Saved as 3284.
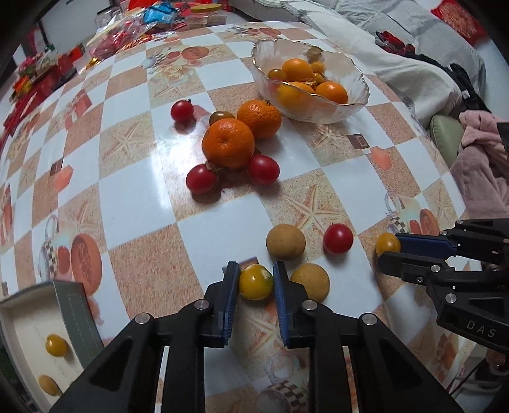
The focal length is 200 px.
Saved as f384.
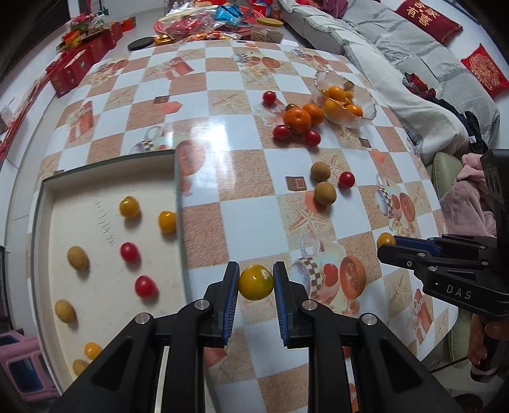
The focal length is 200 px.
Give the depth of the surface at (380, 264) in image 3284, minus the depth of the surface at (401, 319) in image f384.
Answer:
-0.076m.
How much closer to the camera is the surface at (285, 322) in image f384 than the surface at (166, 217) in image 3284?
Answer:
0.060m.
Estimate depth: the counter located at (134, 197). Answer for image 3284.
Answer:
~0.134m.
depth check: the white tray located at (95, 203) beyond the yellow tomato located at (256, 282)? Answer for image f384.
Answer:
Yes.
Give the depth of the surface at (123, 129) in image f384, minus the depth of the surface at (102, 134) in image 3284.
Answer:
0.068m.
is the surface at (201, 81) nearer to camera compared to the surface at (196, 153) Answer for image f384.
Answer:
No.
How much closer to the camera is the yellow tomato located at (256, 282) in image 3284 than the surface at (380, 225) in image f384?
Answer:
0.129m.
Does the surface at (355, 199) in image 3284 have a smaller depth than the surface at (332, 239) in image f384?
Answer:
Yes.
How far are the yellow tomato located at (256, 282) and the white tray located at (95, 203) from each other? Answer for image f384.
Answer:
~0.207m.
